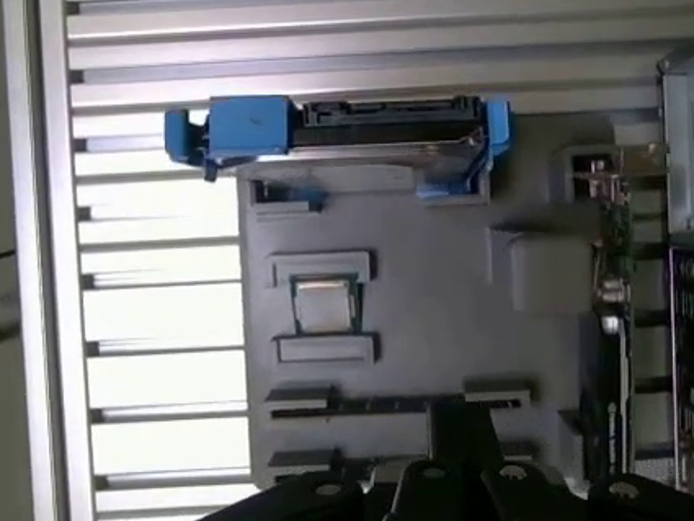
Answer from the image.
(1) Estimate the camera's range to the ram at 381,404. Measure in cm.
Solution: 36.5
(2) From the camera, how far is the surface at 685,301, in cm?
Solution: 33.3
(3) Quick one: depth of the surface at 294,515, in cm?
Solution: 10.2
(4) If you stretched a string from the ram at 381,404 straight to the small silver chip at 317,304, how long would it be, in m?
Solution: 0.066
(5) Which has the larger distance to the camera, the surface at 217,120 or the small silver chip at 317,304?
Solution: small silver chip at 317,304
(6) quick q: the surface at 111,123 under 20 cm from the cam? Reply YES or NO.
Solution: NO
